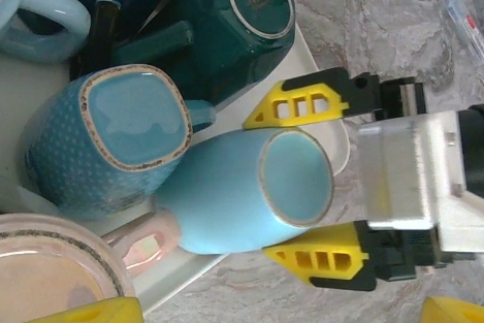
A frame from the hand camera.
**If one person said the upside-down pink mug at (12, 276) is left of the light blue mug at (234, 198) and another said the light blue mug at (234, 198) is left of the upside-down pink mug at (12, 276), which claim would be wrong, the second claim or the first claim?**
the second claim

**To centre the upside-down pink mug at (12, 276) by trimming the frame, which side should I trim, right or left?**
right

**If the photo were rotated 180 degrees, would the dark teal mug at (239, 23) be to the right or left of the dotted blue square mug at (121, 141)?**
left

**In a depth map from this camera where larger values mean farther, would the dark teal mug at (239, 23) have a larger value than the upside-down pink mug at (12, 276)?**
yes

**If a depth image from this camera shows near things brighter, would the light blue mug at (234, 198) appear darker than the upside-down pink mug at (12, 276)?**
yes

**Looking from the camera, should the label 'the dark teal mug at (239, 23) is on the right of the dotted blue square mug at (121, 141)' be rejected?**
no

